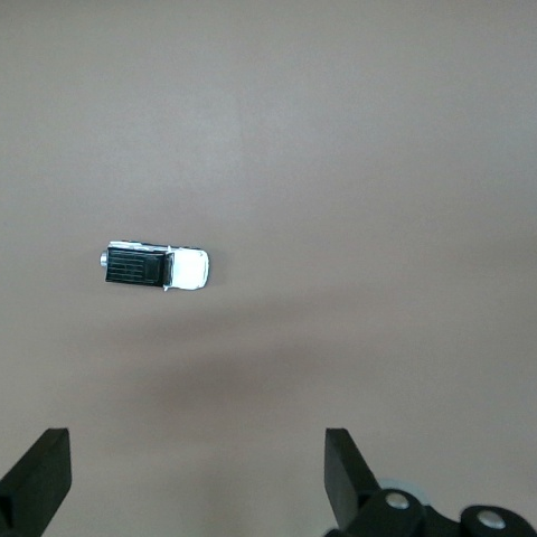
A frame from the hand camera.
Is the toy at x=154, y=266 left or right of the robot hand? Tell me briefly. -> From what I can see, left.
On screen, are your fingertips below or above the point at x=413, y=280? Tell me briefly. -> The fingertips appear below the point at x=413, y=280 in the image.
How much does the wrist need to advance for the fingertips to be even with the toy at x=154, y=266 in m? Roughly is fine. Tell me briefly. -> 0.36 m from the fingertips.
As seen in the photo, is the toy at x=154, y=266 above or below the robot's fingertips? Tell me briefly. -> The toy at x=154, y=266 appears above the robot's fingertips in the photo.
